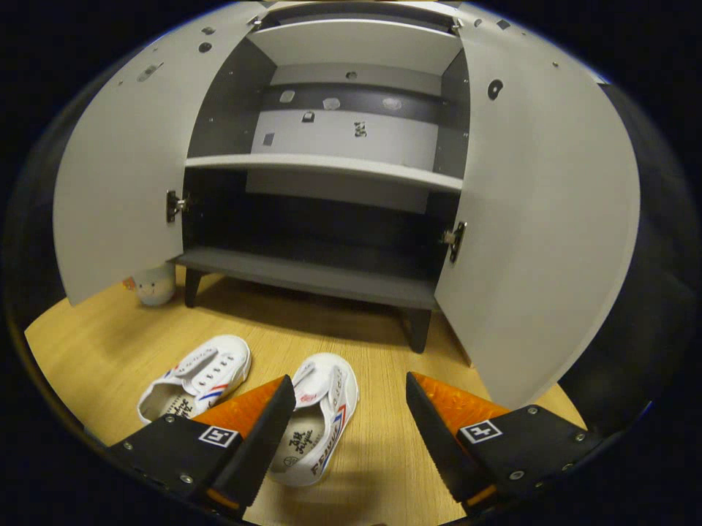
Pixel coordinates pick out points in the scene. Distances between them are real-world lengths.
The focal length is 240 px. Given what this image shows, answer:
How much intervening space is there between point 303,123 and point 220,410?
69.6 cm

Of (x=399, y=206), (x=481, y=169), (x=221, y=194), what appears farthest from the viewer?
(x=399, y=206)

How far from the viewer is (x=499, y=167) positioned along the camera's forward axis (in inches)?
8.06

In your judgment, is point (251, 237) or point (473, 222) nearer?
point (473, 222)

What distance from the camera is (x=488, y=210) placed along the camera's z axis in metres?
0.233

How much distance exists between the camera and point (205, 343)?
0.250 meters

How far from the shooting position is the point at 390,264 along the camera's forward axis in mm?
470

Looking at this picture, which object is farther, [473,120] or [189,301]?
[189,301]

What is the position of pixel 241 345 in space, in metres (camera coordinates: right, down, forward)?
(-0.146, 0.124, 0.271)

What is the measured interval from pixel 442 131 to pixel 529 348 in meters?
0.588

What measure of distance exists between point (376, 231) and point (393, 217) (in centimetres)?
5.6

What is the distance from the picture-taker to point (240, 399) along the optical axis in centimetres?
9.8

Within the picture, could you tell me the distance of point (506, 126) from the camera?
177 mm

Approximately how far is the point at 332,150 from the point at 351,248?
0.310 meters

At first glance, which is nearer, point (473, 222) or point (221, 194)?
point (473, 222)

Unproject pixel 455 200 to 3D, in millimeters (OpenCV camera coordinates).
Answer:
(172, -117, 346)

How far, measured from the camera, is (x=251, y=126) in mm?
510

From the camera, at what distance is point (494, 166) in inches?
8.47

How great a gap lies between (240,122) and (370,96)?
1.173 feet

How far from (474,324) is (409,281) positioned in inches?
7.01

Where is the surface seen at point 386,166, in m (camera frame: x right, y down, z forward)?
(0.046, -0.141, 0.278)

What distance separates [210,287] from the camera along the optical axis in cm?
45.0

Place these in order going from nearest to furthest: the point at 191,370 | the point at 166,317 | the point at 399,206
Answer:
1. the point at 191,370
2. the point at 166,317
3. the point at 399,206
